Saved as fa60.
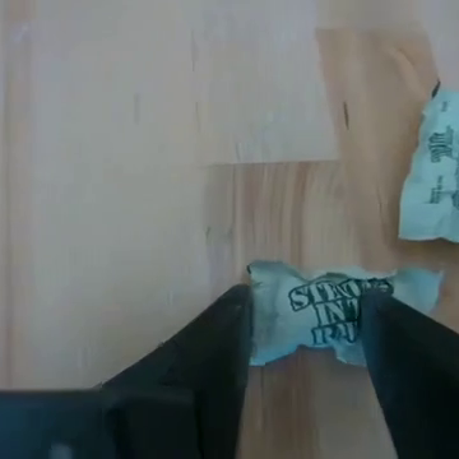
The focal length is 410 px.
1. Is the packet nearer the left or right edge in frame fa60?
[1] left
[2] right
2
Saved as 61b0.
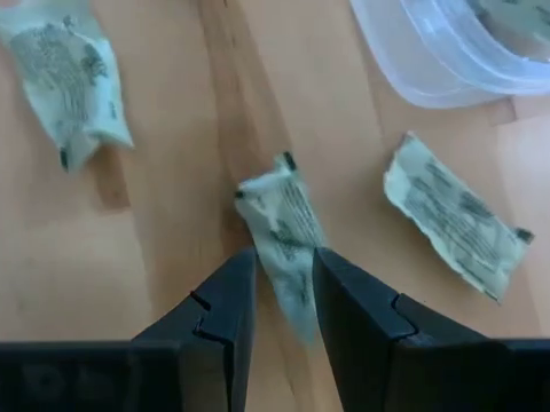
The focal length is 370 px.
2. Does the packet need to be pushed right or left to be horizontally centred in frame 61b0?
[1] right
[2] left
1
